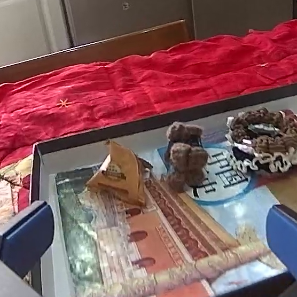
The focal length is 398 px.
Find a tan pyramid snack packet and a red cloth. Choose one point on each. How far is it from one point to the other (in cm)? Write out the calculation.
Tan pyramid snack packet: pixel (118, 174), depth ≈ 33.2 cm
Red cloth: pixel (115, 88), depth ≈ 54.5 cm
Difference across the image ≈ 9.0 cm
Depth difference = 54.5 - 33.2 = 21.3 cm
Total distance = √(difference across the image² + depth difference²) = √(9.0² + 21.3²) = 23.1 cm
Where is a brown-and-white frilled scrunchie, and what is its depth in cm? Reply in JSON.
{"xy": [270, 141], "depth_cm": 33.7}
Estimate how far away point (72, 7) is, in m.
1.35
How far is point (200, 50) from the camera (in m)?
0.61
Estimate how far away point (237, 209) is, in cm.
32.4
